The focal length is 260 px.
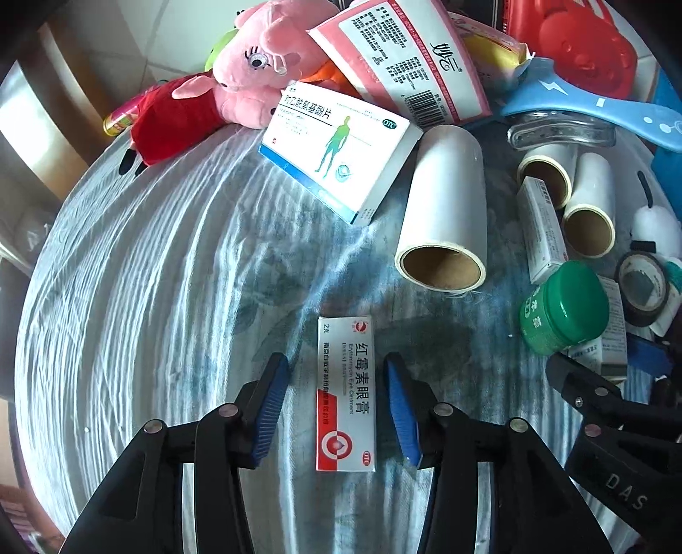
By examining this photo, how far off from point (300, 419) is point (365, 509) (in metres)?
0.058

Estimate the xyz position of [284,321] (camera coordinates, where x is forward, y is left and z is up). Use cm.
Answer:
(13.8, 2.8, -1.6)

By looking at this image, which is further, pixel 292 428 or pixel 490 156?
pixel 490 156

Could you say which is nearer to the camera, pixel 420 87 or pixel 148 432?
pixel 148 432

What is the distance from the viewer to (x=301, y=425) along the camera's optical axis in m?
0.116

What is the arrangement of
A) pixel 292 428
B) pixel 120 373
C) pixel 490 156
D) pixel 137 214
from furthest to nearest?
pixel 137 214 > pixel 490 156 > pixel 120 373 > pixel 292 428

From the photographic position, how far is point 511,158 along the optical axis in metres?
0.173

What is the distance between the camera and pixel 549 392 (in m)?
0.102

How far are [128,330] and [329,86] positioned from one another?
0.895 feet

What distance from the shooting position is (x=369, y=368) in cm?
11.6

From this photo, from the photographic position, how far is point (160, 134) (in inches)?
7.61

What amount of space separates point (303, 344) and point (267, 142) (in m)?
0.152

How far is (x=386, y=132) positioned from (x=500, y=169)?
0.118 metres

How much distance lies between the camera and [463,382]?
115 mm

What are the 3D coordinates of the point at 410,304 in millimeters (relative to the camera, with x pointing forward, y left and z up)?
(134, -39, -7)

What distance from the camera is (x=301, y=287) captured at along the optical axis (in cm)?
14.5

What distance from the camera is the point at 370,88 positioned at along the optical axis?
0.458ft
